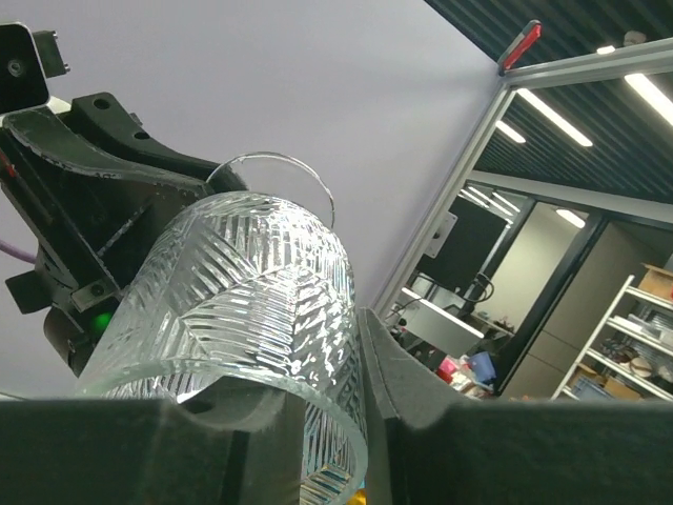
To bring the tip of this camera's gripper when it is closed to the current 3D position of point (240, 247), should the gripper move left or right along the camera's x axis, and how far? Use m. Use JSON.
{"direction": "left", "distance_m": 0.024}

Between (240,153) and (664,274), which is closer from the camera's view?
(240,153)

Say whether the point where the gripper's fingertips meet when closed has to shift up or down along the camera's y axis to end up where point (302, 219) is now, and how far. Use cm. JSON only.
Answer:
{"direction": "up", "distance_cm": 3.1}

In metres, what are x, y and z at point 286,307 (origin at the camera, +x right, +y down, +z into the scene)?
(-0.012, 0.013, 0.104)

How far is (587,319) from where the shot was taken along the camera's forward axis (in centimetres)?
452.5

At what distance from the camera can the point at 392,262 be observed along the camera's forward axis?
3.111ft

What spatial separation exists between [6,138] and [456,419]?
25.1cm

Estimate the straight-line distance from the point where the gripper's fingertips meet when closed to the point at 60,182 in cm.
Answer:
15.5

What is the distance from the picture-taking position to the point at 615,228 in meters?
4.738

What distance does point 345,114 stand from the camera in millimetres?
839

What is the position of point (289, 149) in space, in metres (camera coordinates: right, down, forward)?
(-0.085, -0.187, 0.827)

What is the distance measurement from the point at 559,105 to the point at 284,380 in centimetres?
432.7

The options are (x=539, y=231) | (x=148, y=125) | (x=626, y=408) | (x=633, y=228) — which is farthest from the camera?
(x=539, y=231)

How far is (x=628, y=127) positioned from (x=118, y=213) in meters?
4.183

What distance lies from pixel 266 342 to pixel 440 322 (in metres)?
1.298

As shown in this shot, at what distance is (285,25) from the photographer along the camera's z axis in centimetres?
77.0

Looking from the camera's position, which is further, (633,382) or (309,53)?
(633,382)

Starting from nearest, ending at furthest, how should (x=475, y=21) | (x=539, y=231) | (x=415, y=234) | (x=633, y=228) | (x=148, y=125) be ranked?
(x=148, y=125) < (x=415, y=234) < (x=475, y=21) < (x=633, y=228) < (x=539, y=231)

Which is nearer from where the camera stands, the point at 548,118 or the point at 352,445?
the point at 352,445

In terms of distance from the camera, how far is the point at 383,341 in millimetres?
110

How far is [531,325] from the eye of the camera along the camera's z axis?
5.081 meters

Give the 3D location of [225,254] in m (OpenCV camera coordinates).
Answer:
(-0.028, 0.000, 0.116)

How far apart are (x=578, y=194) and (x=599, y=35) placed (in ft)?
9.375

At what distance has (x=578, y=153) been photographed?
14.335 feet

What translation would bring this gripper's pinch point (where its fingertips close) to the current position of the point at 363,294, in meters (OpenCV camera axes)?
(0.057, 0.067, 0.798)

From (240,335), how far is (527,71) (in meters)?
0.924

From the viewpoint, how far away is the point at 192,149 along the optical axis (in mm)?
782
